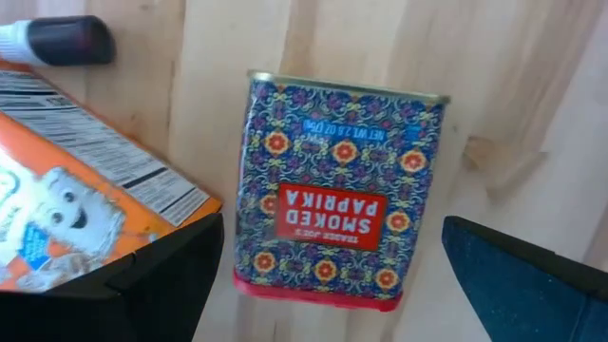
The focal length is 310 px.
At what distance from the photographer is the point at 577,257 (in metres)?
0.154

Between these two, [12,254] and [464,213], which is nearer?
[12,254]

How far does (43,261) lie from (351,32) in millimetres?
150

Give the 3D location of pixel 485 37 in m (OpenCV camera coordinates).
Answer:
(0.075, -0.057, 0.128)

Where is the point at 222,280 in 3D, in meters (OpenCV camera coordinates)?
(-0.045, 0.058, 0.165)

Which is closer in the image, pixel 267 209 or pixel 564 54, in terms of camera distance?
pixel 267 209

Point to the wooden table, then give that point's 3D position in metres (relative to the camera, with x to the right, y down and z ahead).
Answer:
(531, 85), at (0.098, -0.038, 0.133)

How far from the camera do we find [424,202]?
10.4 cm

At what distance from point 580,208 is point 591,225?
1.1cm

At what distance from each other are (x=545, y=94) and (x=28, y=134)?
204 millimetres

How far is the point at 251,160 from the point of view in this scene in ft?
0.333

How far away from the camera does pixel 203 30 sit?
0.430 ft

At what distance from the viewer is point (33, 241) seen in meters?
0.112

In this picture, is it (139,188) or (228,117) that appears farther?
(228,117)

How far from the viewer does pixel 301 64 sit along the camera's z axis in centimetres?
13.4

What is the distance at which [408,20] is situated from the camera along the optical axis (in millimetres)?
127

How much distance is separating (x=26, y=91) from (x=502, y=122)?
0.202 metres

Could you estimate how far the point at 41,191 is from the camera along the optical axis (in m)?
0.107
